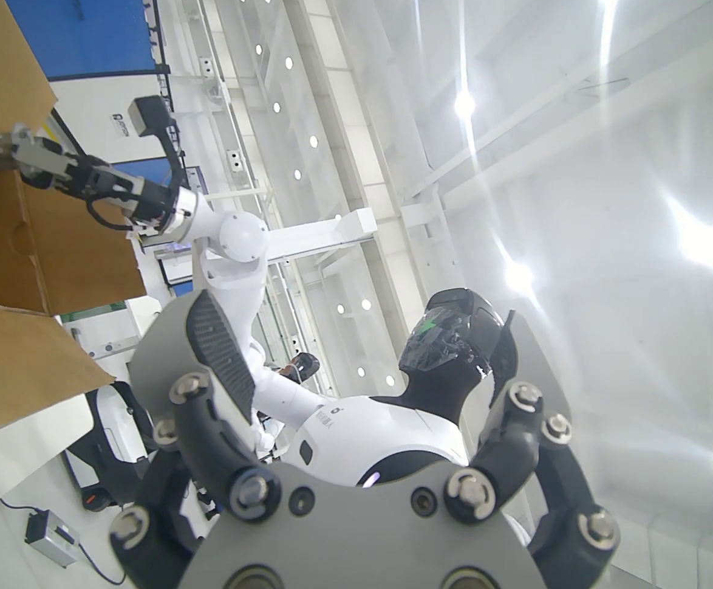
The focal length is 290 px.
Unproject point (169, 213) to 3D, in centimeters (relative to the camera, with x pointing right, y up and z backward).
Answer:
(-24.7, 10.7, -38.1)

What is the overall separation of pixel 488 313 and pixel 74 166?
659 mm

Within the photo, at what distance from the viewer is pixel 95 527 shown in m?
1.454

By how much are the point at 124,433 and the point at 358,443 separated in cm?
190.1

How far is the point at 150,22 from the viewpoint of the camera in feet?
6.656

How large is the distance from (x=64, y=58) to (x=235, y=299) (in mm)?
3142

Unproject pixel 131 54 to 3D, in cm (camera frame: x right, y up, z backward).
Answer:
(-180.1, 191.0, -219.1)

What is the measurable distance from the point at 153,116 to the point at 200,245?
17.1 centimetres

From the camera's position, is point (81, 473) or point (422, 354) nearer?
point (422, 354)

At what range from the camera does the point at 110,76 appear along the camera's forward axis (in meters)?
2.323

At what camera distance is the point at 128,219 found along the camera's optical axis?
365 mm

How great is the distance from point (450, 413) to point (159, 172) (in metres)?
4.677

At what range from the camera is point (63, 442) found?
0.566 meters

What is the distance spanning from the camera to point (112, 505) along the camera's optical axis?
1.528m

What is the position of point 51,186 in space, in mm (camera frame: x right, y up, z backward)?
(-337, 119, -306)

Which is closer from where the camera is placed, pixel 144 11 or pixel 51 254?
pixel 51 254

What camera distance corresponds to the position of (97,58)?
6.993ft

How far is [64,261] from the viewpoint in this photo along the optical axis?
0.416m

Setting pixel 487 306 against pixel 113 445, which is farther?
pixel 113 445

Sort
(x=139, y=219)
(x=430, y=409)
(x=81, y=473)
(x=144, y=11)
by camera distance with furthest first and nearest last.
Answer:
(x=144, y=11) → (x=81, y=473) → (x=430, y=409) → (x=139, y=219)

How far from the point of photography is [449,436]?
1.549 ft

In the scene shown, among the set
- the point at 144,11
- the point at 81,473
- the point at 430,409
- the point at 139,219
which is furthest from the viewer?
the point at 144,11

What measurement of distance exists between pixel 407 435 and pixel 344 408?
0.116m
